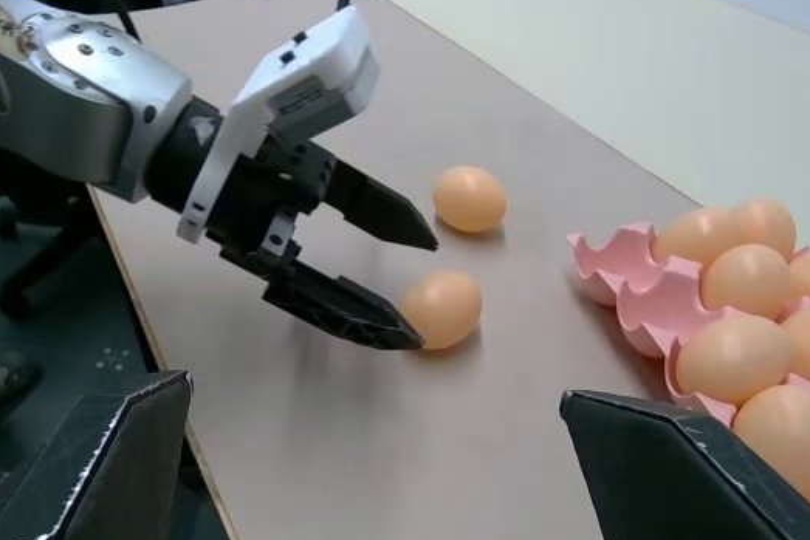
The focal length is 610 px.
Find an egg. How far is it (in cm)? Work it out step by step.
Pixel: (442, 307)
Endpoints: (426, 277), (466, 338)
Size in the image = √((466 − 426)² + (338 − 277)²) = 73 px
Physical size ≈ 3.7 cm
Distance from the camera = focal length × physical size ÷ size in the image = 610 × 3.7 ÷ 73 = 30.9 cm
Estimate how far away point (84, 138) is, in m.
0.239
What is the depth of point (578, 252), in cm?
34.9
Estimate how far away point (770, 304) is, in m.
0.305
